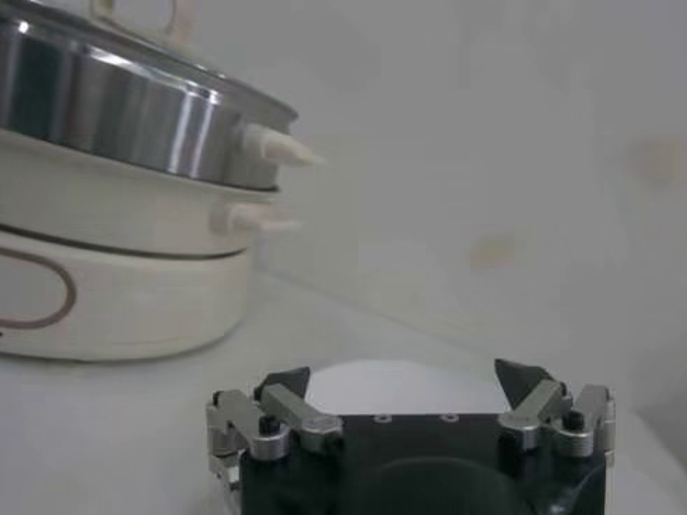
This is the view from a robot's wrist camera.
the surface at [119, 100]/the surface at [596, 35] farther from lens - the surface at [596, 35]
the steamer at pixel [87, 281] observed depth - 12.5 inches
